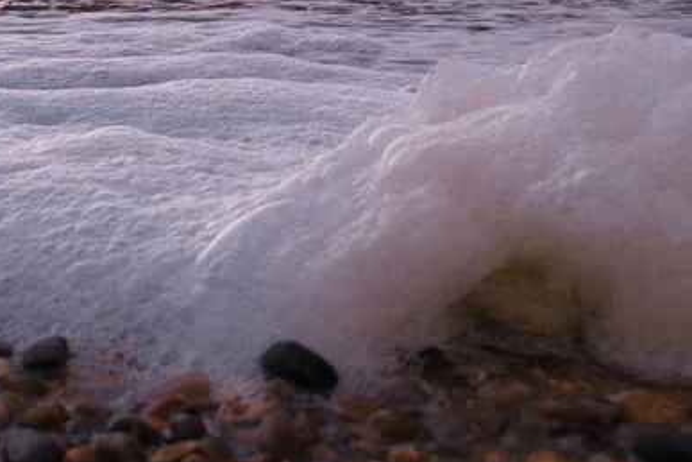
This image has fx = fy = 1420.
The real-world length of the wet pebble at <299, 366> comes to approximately 45mm.
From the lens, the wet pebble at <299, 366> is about 806mm away.
